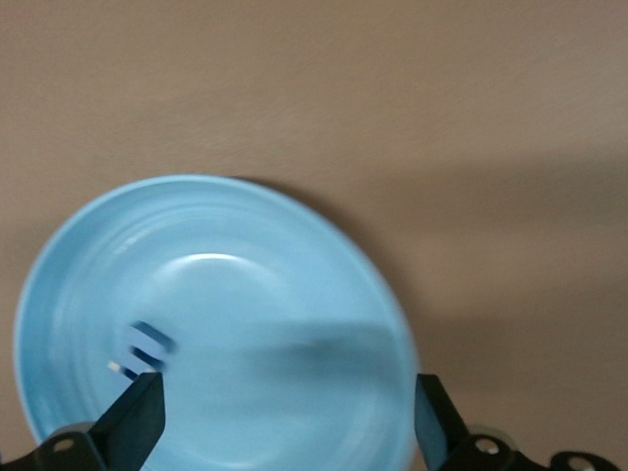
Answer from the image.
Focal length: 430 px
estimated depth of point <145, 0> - 20.4 centimetres.
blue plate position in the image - <290, 254>
